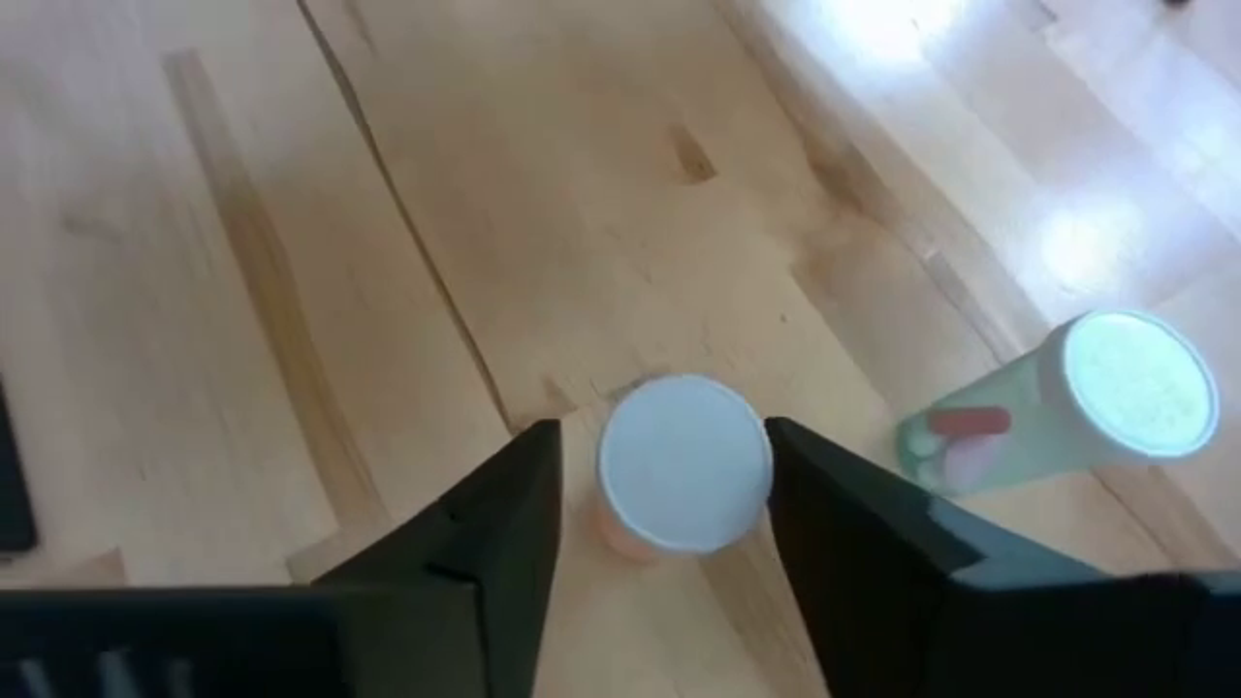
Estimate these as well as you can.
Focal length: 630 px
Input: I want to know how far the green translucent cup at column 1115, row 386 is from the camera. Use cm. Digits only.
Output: 10.3
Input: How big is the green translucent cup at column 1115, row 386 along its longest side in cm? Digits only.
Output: 6.2
